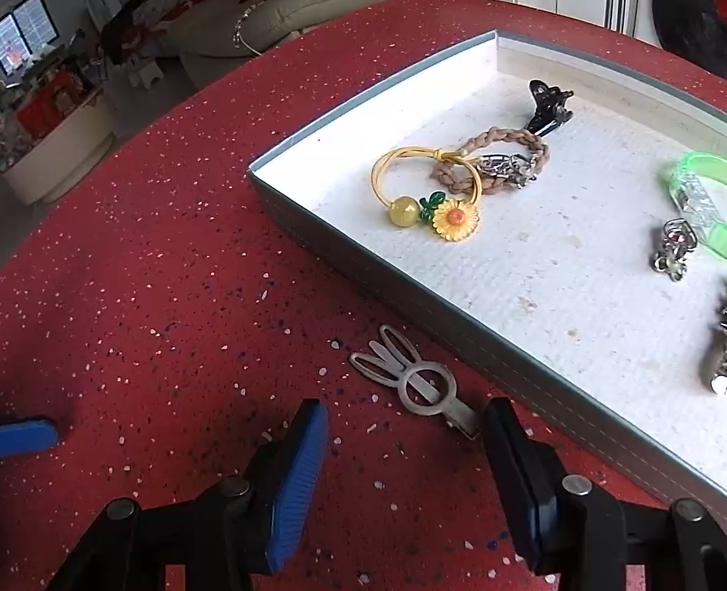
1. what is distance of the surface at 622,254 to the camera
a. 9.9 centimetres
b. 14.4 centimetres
b
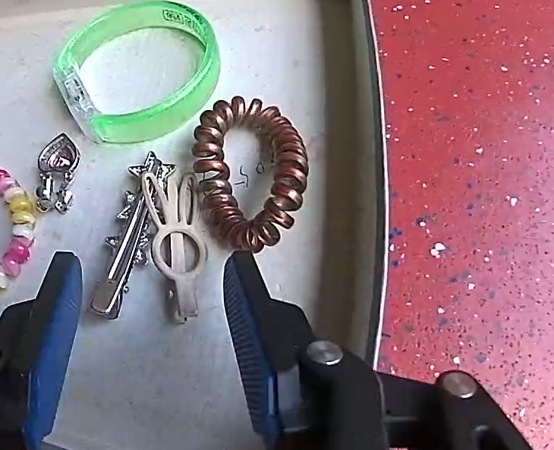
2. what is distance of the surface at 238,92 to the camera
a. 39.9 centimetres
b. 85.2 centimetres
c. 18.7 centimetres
c
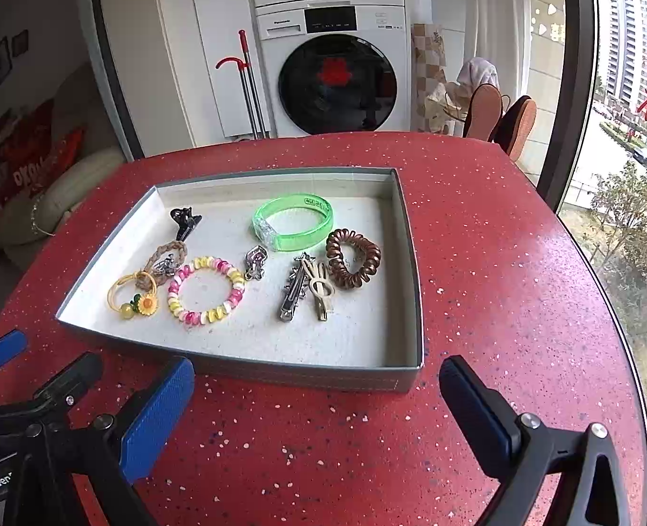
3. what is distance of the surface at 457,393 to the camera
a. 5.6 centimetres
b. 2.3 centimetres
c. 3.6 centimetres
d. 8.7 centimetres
d
